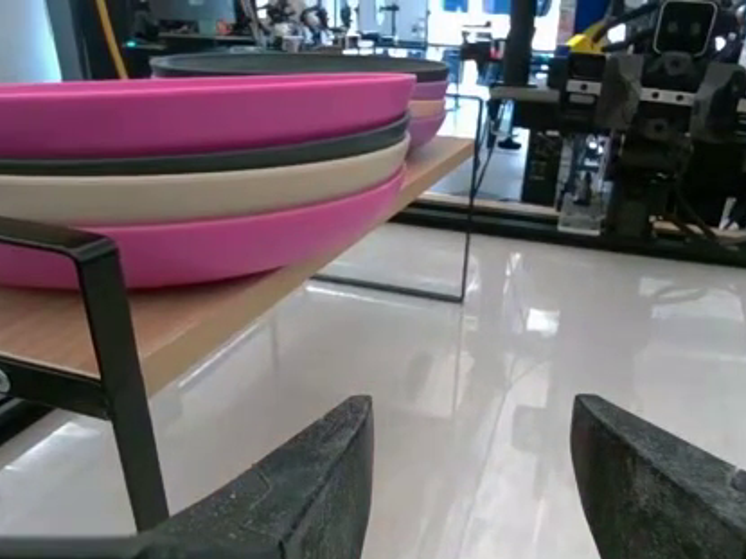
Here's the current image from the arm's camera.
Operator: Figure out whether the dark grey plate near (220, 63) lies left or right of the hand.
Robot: left
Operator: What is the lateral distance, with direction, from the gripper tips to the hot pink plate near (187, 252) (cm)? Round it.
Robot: left 8 cm
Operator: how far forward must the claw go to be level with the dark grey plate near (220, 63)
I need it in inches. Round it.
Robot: about 12 in
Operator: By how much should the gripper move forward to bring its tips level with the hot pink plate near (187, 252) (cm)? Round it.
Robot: about 7 cm
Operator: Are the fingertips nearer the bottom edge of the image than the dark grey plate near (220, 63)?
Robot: yes
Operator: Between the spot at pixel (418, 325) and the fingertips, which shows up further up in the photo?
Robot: the spot at pixel (418, 325)
